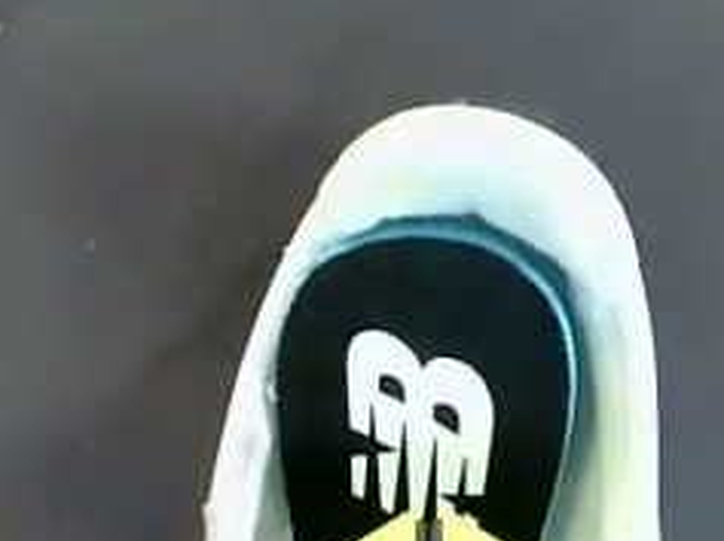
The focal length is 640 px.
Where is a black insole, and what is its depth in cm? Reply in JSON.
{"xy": [426, 371], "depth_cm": 11.7}
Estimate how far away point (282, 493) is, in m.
0.125
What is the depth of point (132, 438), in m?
0.207
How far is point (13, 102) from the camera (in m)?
0.227
